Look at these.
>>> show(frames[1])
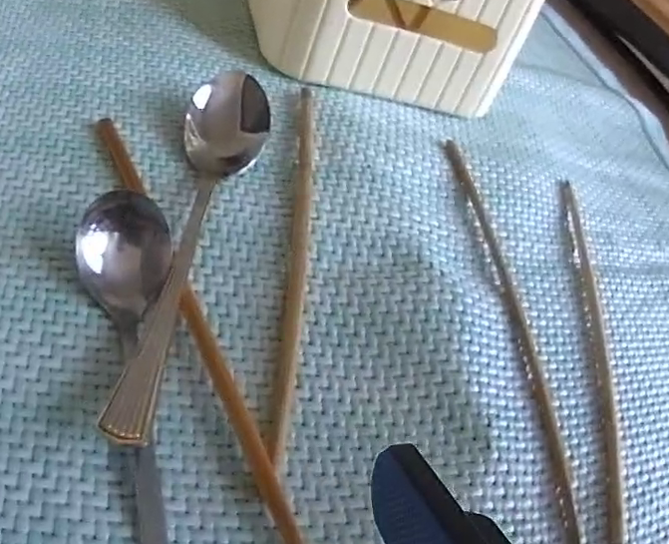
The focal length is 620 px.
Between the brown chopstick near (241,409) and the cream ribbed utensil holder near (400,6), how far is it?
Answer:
9.5 inches.
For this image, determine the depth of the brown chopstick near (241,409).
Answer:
7.7 inches.
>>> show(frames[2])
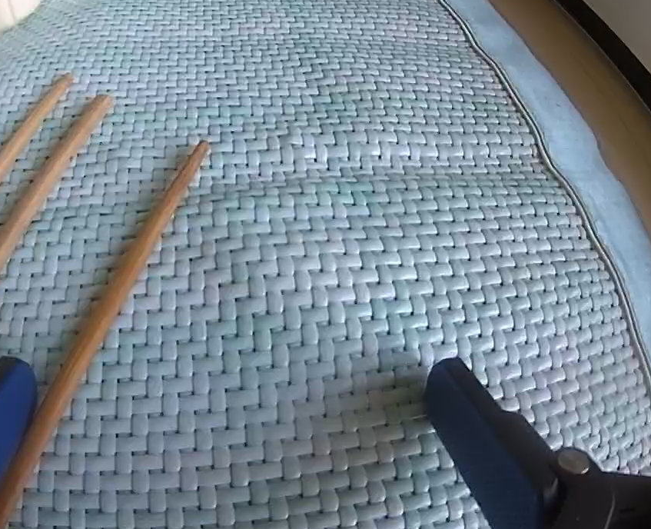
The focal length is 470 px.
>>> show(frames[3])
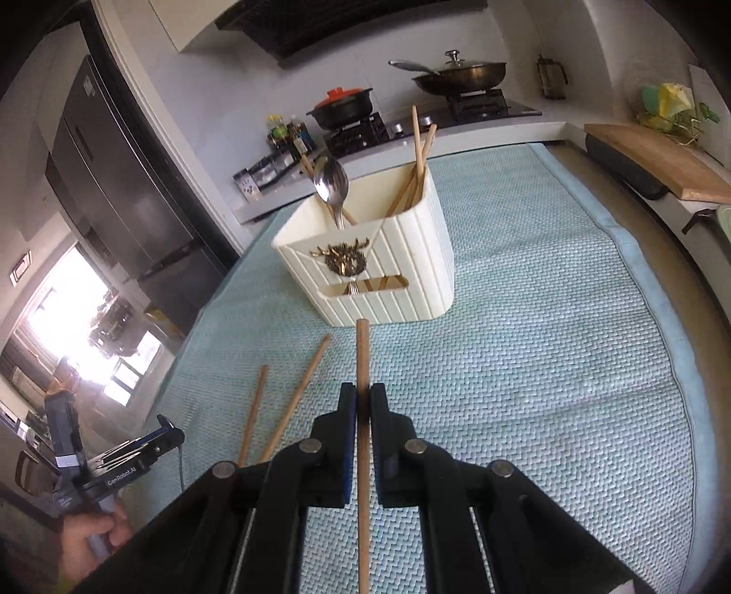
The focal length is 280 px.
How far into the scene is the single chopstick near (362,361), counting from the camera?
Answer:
5.3 inches.
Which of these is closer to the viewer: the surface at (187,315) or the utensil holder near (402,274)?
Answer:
The utensil holder near (402,274).
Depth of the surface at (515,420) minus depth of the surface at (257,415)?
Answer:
-4.4 inches.
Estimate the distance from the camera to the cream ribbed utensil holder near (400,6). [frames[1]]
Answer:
12.8 inches.
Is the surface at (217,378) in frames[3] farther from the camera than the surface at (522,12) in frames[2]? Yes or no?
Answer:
Yes.
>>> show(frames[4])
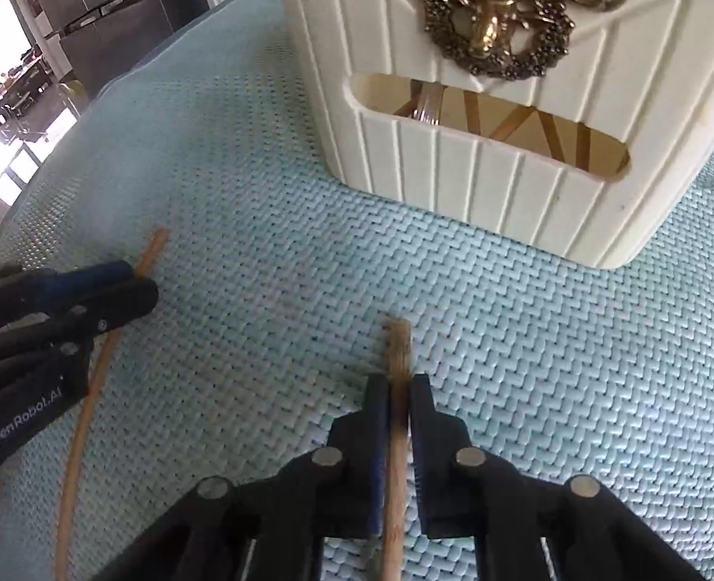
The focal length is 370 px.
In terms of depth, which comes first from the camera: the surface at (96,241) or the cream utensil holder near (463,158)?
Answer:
The cream utensil holder near (463,158).
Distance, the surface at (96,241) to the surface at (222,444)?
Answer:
6.2 inches.
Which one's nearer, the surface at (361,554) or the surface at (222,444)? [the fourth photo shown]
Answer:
The surface at (361,554).
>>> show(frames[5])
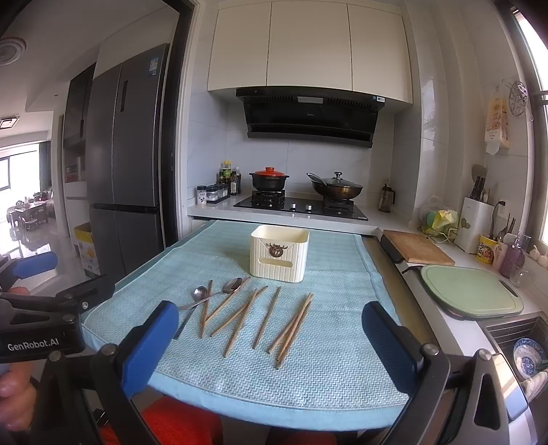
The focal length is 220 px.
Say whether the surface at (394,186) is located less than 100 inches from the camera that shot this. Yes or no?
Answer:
Yes.
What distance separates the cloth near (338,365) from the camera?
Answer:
13.3 inches.
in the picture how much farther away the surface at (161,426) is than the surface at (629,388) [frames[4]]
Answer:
0.9 inches.
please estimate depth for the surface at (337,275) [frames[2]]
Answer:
5.3 inches.
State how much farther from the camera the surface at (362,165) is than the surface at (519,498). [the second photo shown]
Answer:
3.5 inches.
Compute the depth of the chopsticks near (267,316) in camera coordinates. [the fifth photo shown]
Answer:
18.6 inches.
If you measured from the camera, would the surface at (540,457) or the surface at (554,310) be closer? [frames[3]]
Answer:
The surface at (540,457).
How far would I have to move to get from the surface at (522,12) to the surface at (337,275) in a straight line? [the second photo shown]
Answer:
9.5 inches.
